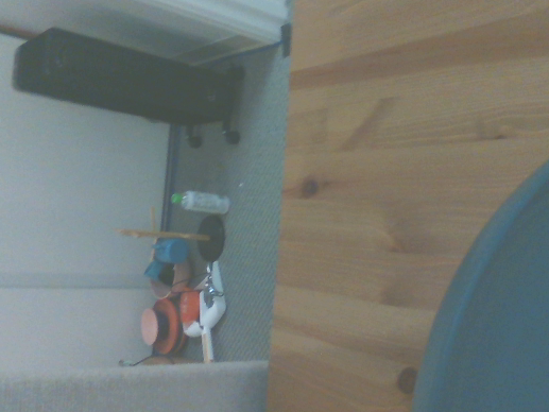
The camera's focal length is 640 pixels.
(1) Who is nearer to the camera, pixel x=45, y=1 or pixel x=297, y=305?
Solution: I'd say pixel x=297, y=305.
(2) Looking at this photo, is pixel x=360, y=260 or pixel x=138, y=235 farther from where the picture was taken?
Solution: pixel x=138, y=235
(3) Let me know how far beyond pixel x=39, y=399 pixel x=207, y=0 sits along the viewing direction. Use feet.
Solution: Pixel x=207, y=0 is farther by 4.0 ft.
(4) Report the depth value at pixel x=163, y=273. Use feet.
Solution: The camera is 7.4 ft from pixel x=163, y=273.
